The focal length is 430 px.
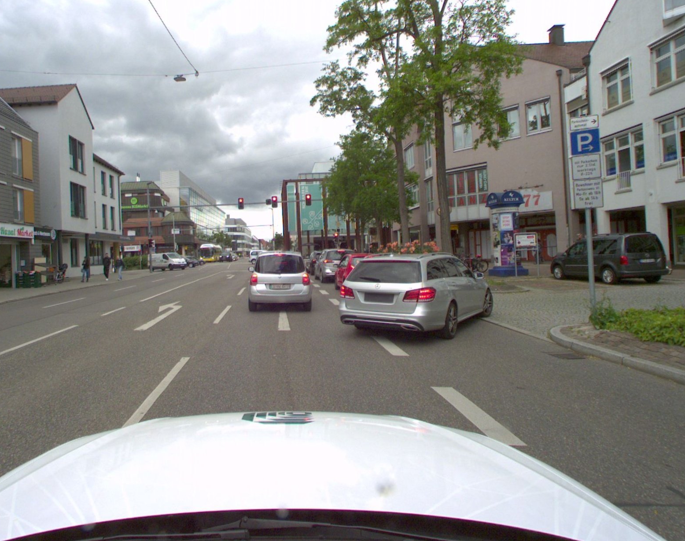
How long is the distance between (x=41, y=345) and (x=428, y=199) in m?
34.2

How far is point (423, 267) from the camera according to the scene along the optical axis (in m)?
7.45

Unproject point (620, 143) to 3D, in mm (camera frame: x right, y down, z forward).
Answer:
(13771, -6449, 24259)

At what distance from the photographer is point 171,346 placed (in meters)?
6.55

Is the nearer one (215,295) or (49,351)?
(49,351)

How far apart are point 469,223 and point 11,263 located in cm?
3287

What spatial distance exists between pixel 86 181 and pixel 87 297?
18069 millimetres

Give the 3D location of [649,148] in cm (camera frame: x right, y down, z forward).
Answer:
(1387, -567, 2236)

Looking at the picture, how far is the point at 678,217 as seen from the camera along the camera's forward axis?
24.6 m

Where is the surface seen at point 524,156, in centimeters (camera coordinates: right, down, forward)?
(1184, -765, 3092)

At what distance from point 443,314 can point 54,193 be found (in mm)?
26852

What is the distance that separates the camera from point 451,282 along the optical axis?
8.27 meters

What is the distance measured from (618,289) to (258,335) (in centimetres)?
1305

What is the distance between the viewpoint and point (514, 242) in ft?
73.1

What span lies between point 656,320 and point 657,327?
0.13 m

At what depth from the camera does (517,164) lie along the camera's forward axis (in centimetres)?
3127

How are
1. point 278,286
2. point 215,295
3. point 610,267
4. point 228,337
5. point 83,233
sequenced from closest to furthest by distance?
point 228,337 < point 278,286 < point 215,295 < point 610,267 < point 83,233

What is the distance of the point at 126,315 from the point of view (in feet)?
32.1

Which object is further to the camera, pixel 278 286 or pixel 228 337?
pixel 278 286

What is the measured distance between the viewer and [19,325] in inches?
333

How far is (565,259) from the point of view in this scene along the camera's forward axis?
64.7ft

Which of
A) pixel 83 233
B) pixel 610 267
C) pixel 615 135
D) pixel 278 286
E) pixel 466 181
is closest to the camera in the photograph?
pixel 278 286
